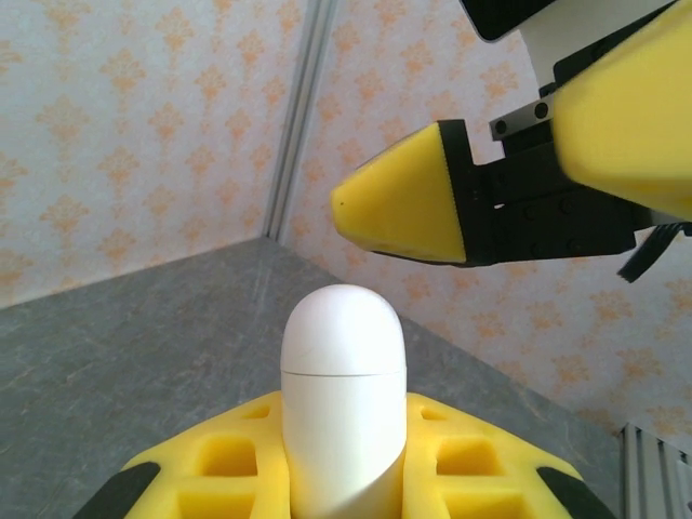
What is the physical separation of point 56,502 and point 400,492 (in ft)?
1.314

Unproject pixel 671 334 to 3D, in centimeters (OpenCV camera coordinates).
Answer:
(46.5, 10.4, 59.1)

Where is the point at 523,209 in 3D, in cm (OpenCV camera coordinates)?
(7.2, -2.0, 16.8)

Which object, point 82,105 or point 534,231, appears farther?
point 82,105

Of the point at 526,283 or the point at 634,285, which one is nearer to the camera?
the point at 634,285

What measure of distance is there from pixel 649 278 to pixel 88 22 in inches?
31.06

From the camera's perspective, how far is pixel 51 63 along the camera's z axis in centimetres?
47.2

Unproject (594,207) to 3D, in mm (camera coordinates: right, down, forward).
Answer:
(87, -18, 144)

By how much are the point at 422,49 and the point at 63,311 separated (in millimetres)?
652

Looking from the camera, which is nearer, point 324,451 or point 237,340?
point 324,451

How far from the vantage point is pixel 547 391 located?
703 millimetres

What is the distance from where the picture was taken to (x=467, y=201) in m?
0.175

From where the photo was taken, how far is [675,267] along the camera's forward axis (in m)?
0.573

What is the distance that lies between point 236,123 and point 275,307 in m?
0.326

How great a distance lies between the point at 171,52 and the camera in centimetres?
58.0

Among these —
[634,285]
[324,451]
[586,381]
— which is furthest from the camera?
[586,381]

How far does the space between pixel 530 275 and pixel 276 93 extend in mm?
543

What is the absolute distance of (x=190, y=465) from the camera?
6.2 centimetres

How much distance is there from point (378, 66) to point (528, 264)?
417 mm

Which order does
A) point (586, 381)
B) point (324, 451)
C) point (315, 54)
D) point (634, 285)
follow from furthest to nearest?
point (315, 54) > point (586, 381) > point (634, 285) > point (324, 451)

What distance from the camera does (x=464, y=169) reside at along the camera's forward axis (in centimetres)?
17.5

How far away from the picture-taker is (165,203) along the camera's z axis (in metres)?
0.686

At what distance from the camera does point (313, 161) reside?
851mm
